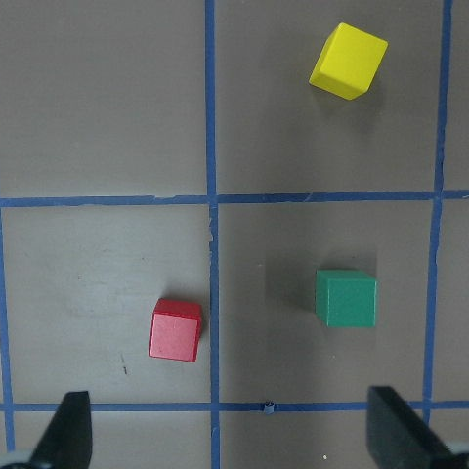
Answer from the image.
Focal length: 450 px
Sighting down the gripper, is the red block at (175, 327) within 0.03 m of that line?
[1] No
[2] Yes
1
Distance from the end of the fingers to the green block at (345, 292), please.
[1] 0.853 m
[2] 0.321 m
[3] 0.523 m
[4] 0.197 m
2
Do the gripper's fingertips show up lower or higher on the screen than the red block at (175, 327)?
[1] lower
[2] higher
1
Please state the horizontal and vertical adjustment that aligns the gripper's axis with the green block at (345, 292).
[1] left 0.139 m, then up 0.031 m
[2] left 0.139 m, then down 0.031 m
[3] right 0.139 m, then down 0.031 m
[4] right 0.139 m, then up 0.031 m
3
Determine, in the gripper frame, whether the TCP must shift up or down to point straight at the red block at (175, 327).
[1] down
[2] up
1
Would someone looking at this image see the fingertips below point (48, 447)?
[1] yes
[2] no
2
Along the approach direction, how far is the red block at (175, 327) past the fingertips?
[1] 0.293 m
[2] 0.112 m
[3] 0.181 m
1
